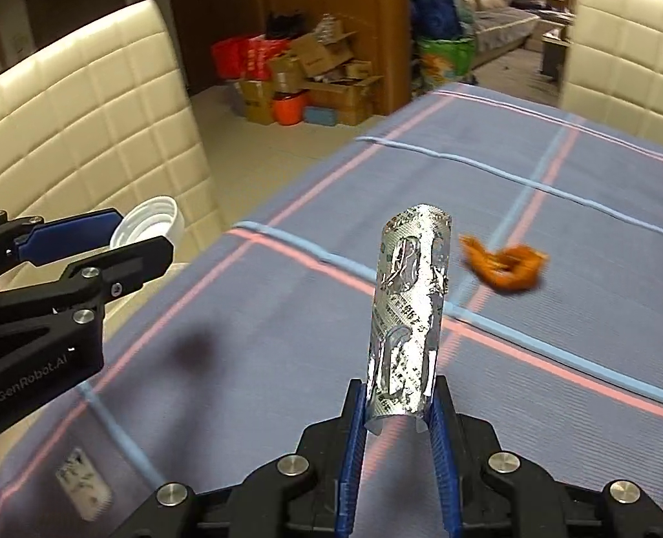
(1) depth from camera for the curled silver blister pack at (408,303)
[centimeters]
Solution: 11.2 centimeters, roughly.
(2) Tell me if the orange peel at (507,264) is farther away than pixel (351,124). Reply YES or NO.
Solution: NO
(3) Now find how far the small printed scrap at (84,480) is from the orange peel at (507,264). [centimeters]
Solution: Around 28.6 centimeters, point to point.
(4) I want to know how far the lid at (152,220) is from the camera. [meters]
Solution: That's 0.186 meters.
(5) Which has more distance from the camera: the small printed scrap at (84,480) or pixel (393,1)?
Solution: pixel (393,1)
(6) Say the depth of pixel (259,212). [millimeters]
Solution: 319 millimeters from the camera.
